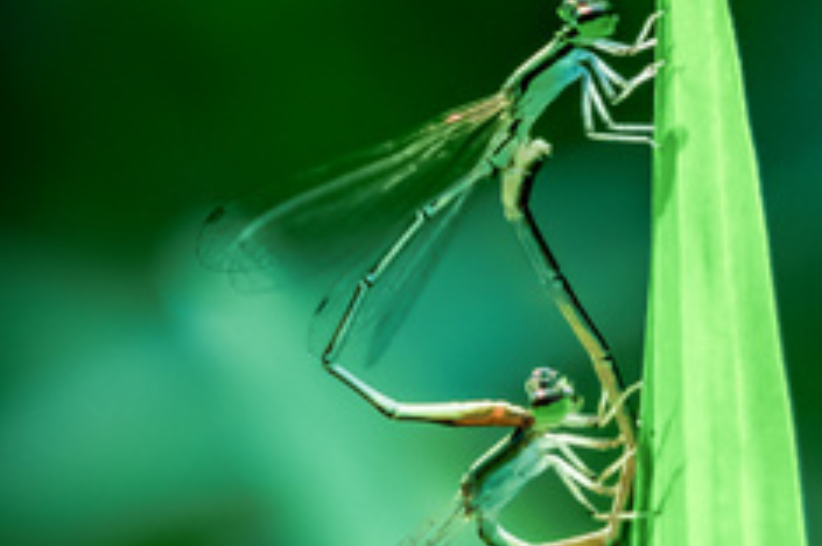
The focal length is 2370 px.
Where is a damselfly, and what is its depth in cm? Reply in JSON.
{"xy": [417, 183], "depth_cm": 10.8}
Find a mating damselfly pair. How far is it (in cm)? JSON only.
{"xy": [369, 313], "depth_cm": 10.7}
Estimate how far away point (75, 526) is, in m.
0.14
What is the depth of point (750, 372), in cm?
7.5
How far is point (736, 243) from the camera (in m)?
0.07
